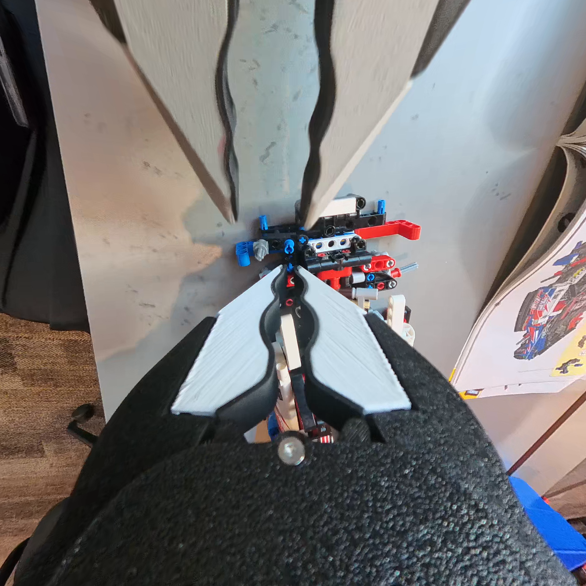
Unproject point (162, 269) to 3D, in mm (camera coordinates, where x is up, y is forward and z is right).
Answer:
(16, 164, -87)

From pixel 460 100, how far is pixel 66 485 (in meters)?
1.95

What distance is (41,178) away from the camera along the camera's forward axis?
0.665 feet

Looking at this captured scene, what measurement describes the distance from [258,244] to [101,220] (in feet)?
0.31

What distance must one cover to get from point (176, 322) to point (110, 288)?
0.05 metres

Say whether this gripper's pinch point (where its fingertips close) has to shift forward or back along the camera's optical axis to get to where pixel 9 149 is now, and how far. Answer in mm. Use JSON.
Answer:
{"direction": "forward", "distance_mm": 30}

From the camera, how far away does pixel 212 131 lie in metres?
0.07

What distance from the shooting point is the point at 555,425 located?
0.37 meters

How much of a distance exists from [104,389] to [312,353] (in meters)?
0.21

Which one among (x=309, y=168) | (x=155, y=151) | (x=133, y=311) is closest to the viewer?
(x=309, y=168)

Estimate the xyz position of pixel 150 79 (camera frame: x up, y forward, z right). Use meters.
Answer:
(0.055, 0.063, -0.037)

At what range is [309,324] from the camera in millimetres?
107

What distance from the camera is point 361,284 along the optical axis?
16.5cm

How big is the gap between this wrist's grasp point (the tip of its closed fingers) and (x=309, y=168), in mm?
68

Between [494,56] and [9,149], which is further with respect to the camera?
[9,149]

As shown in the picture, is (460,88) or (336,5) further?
(460,88)

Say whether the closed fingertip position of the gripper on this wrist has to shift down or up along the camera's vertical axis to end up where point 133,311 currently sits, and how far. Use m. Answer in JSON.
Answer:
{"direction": "down", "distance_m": 0.027}

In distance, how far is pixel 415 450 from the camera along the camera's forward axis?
55 millimetres

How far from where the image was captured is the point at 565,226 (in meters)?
0.18

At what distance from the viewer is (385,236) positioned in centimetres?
16.9

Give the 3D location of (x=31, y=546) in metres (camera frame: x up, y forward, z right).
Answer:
(-0.679, 0.658, -0.700)

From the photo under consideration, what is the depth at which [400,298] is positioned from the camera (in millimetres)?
160

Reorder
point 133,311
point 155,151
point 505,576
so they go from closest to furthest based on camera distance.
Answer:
1. point 505,576
2. point 155,151
3. point 133,311

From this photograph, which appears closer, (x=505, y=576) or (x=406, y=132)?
(x=505, y=576)

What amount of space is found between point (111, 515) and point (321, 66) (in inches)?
4.68

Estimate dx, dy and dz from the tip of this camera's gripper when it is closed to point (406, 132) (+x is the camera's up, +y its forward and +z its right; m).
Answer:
(0.086, 0.000, 0.071)

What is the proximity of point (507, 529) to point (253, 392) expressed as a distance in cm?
5.7
